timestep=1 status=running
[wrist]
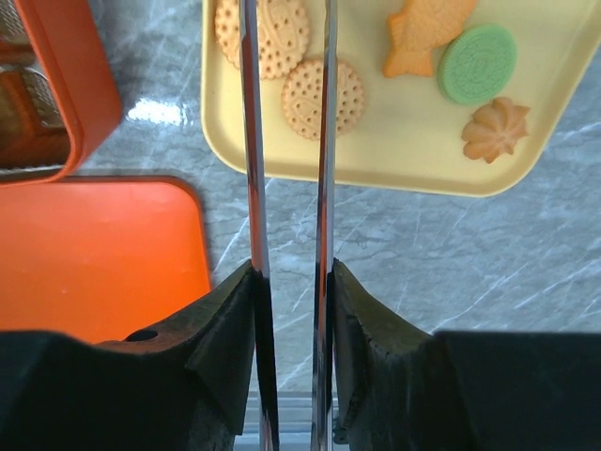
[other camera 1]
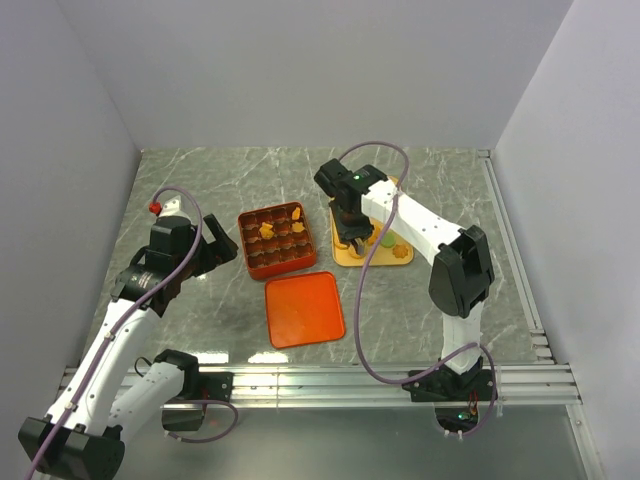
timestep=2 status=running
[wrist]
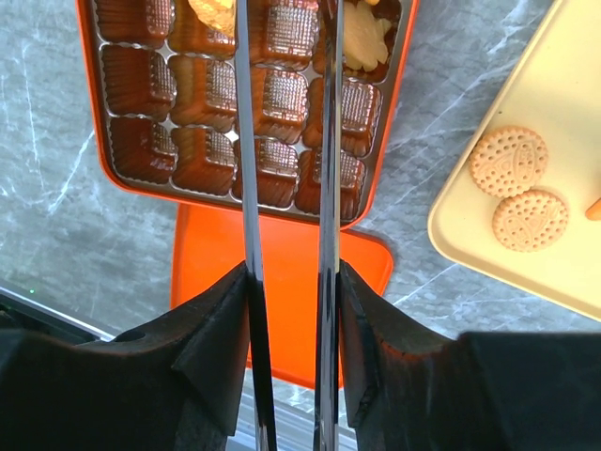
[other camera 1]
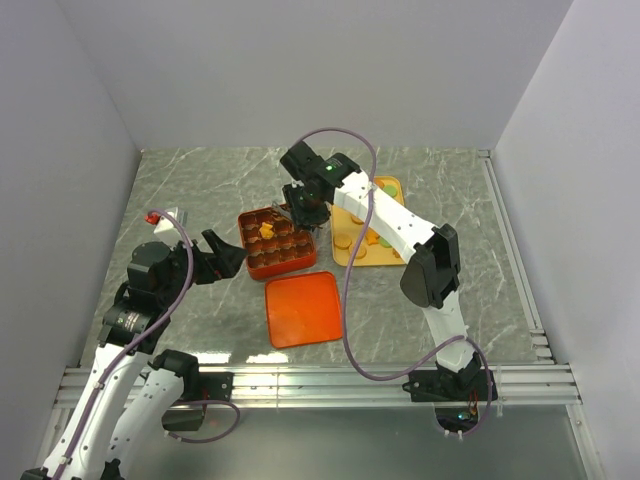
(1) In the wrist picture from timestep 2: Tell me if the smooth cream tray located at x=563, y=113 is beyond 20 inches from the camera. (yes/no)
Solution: No.
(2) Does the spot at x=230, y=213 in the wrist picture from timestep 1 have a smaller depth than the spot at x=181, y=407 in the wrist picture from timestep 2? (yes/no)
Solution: No.
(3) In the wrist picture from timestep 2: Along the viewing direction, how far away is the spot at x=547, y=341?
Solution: 1.3 inches.
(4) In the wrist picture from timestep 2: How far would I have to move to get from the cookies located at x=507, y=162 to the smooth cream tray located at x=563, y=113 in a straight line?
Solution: 1.7 inches.
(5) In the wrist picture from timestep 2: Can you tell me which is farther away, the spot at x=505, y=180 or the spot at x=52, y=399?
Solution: The spot at x=505, y=180.
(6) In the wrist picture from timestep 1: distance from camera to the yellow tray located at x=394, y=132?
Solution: 9.3 inches.
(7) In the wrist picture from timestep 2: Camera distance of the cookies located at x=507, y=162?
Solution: 9.6 inches.
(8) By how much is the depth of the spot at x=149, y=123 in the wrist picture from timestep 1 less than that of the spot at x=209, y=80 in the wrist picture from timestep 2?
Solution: 1.3 inches.
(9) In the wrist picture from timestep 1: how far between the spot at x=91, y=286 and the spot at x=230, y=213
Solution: 4.9 inches.
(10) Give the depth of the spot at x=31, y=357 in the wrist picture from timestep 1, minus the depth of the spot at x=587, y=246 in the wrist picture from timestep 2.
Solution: -9.3 inches.
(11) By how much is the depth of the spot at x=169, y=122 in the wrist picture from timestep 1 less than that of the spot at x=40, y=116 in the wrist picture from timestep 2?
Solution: 3.4 inches.
